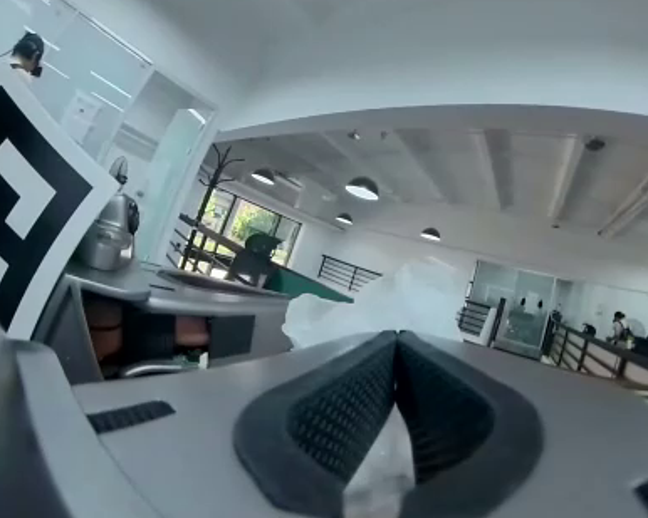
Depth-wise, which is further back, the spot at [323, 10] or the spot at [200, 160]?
spot at [200, 160]
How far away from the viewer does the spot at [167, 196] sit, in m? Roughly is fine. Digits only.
3.1
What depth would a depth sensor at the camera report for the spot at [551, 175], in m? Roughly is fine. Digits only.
3.2
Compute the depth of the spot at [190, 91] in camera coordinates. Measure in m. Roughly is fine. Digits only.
2.7
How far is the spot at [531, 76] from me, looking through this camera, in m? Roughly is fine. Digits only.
0.8
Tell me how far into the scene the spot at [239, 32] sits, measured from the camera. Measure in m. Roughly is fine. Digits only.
2.7
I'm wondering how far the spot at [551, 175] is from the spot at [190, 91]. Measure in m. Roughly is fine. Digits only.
6.0
